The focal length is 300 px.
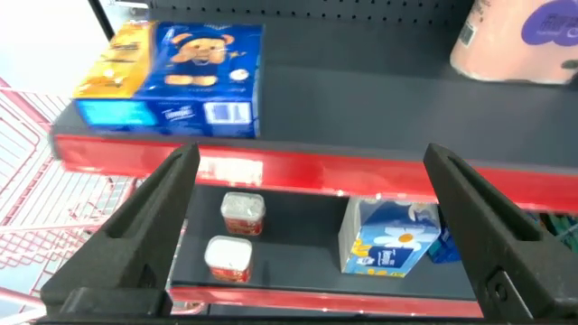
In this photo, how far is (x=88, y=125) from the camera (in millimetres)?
292

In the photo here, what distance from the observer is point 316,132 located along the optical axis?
0.989ft

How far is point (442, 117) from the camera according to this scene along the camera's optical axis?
1.081 ft

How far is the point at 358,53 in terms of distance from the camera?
414mm

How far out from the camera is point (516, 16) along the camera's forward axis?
1.070 feet

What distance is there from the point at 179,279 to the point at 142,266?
2.018ft

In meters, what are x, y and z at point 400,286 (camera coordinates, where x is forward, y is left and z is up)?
(0.618, -0.231, -0.263)

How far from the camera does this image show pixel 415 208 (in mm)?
503

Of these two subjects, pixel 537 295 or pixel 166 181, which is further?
pixel 166 181

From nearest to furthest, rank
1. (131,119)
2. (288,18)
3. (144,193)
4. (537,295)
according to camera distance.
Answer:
1. (537,295)
2. (144,193)
3. (131,119)
4. (288,18)

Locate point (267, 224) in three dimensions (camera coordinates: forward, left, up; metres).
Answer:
(0.701, 0.053, -0.150)

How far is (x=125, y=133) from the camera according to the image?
0.900 ft

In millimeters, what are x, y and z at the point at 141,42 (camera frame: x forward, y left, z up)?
(301, 153, 121)

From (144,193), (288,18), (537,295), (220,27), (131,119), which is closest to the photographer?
(537,295)

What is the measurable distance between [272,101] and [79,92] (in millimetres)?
179

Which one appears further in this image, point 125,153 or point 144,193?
point 125,153

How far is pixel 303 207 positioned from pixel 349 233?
18.4cm

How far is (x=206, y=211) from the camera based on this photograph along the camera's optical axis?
0.72 m

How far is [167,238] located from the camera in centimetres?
9.2

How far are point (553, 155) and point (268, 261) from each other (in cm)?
51.5

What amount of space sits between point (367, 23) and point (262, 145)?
0.33 m

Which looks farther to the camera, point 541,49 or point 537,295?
point 541,49

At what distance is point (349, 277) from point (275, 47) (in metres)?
0.48
